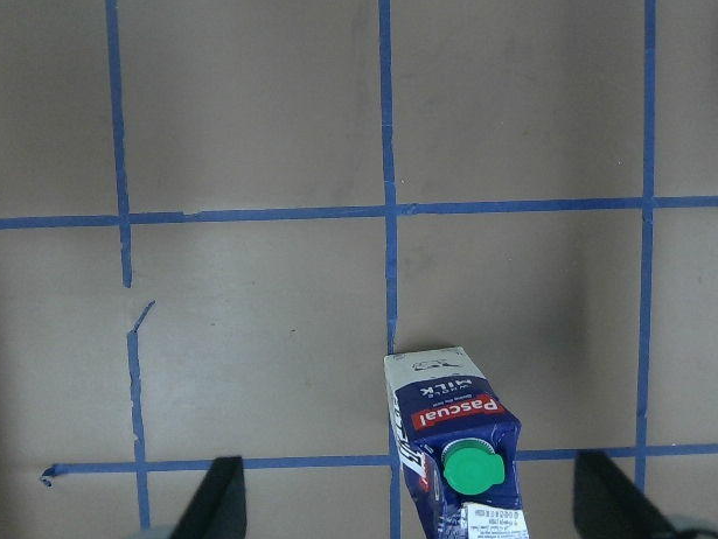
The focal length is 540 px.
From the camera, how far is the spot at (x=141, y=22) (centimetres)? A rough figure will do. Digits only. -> 48
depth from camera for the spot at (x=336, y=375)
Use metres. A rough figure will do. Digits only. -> 0.51
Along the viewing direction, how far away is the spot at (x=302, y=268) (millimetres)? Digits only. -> 504
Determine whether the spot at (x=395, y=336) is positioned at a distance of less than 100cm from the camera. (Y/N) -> Y
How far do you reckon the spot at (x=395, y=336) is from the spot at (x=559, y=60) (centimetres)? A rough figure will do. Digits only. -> 29
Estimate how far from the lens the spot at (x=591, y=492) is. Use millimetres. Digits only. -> 133
